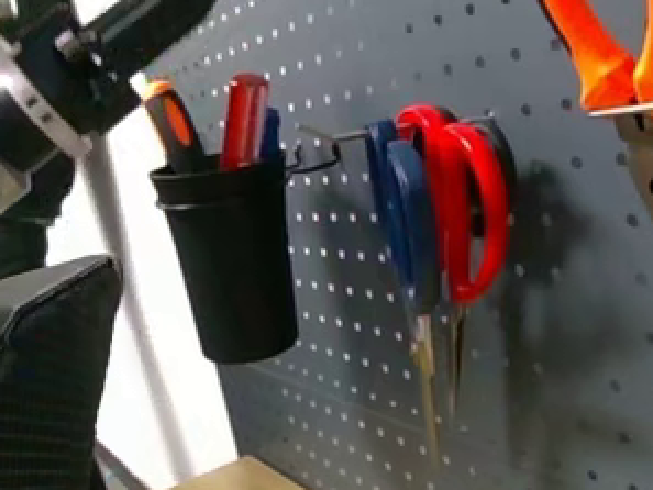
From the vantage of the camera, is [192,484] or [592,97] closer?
[592,97]

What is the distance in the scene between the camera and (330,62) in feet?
1.634

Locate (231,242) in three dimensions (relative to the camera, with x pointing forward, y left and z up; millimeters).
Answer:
(474, 52, 2)

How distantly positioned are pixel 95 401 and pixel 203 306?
0.413 meters

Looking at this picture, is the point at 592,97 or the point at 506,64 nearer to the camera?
the point at 592,97

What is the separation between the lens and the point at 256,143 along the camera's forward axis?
48.8cm

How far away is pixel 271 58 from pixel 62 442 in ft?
1.633

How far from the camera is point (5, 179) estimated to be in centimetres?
41.0

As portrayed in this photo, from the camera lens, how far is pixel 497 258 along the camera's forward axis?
359 millimetres

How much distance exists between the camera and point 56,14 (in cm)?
39.0

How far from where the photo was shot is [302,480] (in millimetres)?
725

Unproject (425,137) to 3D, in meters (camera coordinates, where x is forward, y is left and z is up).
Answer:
(0.359, -0.041, 0.045)

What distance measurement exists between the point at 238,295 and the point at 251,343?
34mm

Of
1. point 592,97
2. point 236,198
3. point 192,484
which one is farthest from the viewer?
point 192,484

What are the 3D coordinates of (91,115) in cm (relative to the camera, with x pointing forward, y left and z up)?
(40.0, 10.9, 6.1)

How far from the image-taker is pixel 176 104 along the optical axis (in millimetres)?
477

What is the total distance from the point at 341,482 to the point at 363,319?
0.173m

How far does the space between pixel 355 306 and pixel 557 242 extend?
8.36 inches

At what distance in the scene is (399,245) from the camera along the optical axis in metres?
0.356

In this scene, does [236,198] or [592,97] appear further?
[236,198]

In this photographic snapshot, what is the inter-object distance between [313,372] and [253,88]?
0.242 m

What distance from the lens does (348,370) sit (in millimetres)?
599

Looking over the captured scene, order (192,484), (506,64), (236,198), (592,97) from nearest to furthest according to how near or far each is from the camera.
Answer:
1. (592,97)
2. (506,64)
3. (236,198)
4. (192,484)
